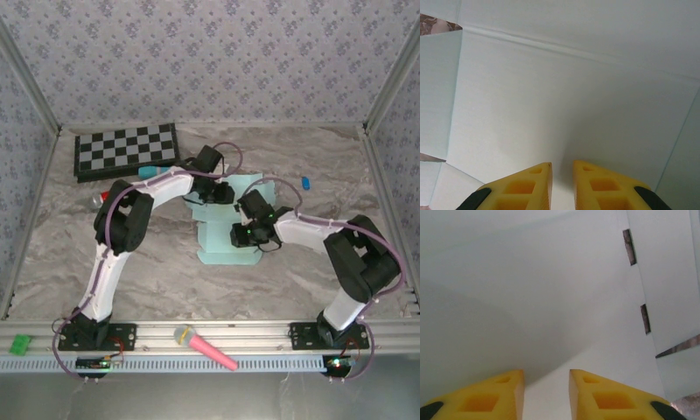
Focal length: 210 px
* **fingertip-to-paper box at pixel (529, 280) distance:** 45 mm.
